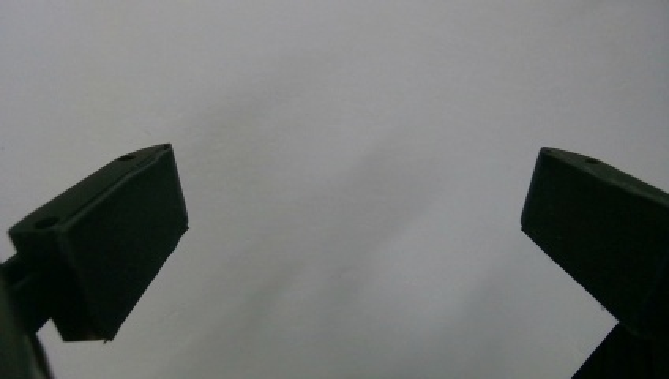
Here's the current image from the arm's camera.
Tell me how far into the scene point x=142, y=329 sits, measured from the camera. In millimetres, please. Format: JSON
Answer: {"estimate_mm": 153}
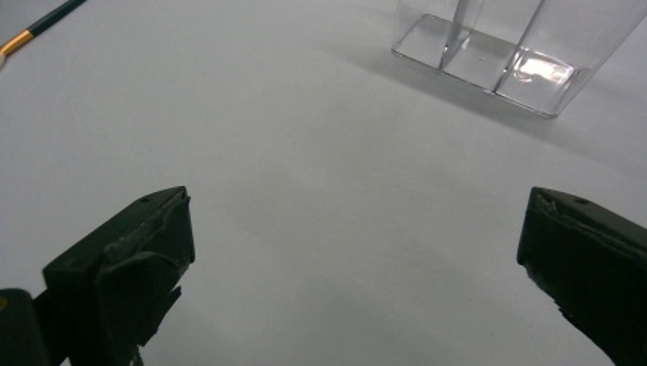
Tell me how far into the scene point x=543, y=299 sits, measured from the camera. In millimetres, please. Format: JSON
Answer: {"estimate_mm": 169}
